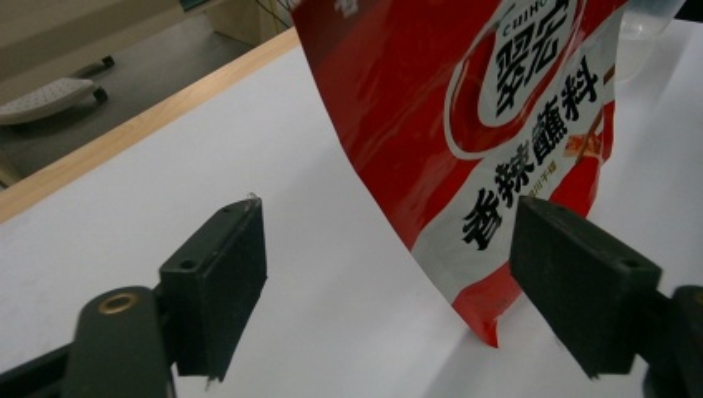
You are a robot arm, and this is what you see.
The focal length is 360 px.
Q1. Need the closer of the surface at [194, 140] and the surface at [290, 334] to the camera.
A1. surface at [290, 334]

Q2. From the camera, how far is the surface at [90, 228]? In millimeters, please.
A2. 314

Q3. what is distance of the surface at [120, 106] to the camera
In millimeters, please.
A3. 1565

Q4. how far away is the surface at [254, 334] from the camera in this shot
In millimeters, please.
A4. 237

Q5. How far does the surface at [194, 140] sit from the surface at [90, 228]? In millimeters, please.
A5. 126

